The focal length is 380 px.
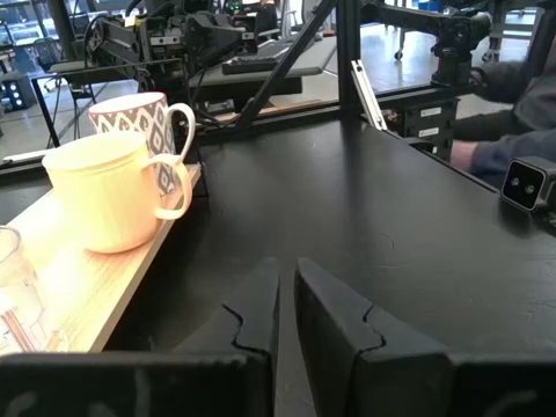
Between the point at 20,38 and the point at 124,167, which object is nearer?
the point at 124,167

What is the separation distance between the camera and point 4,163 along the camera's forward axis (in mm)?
700

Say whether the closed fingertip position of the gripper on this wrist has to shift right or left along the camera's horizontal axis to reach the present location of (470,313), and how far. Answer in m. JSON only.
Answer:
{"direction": "right", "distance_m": 0.142}

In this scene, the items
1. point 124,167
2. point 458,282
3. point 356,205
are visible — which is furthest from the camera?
point 356,205

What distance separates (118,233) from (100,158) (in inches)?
2.55

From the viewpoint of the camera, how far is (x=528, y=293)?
0.993 feet

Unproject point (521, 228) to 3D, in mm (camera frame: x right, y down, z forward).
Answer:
(235, 20, 377)

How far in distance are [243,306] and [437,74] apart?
0.900m

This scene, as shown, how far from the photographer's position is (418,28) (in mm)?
872

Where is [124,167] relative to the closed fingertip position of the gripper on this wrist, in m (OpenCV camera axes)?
(-0.125, -0.053, 0.181)

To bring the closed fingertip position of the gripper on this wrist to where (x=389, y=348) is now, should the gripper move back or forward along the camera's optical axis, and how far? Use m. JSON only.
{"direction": "back", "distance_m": 0.051}

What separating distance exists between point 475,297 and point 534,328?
4.2 centimetres

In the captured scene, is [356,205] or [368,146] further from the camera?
[368,146]

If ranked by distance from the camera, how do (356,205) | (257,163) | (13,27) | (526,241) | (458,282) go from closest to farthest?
(458,282), (526,241), (356,205), (257,163), (13,27)

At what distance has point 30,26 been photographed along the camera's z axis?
4386 mm

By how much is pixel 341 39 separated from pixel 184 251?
1.740 ft

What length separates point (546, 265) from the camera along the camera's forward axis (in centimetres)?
32.8

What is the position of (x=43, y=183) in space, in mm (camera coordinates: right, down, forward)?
(-405, -43, 617)

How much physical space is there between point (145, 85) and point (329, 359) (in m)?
0.650

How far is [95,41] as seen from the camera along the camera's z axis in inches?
28.07

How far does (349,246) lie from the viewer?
38.2cm

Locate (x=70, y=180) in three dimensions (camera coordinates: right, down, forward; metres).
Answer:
(-0.161, -0.022, 0.279)

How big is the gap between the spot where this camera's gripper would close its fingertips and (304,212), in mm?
343

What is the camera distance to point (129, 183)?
0.974 ft

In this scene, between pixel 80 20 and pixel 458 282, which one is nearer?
pixel 458 282

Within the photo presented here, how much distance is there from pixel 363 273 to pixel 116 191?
0.224m

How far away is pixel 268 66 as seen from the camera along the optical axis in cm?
95.5
